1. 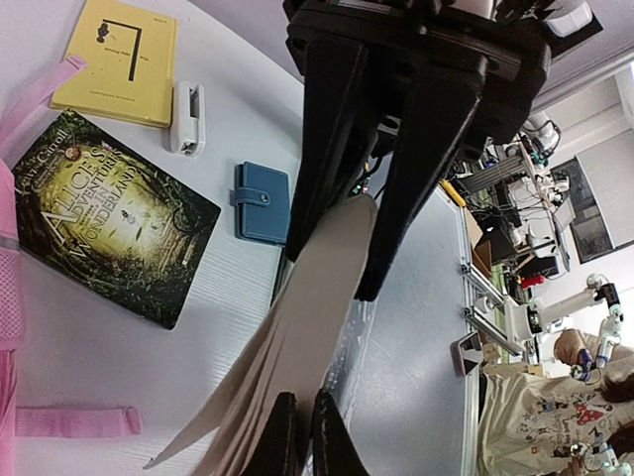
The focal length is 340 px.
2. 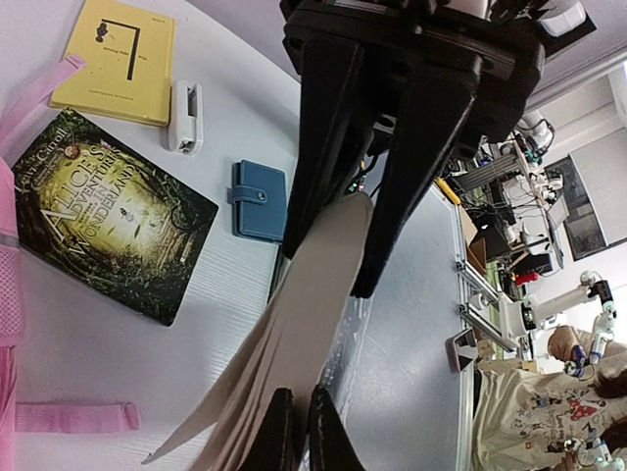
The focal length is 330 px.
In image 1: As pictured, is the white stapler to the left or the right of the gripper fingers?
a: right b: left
b
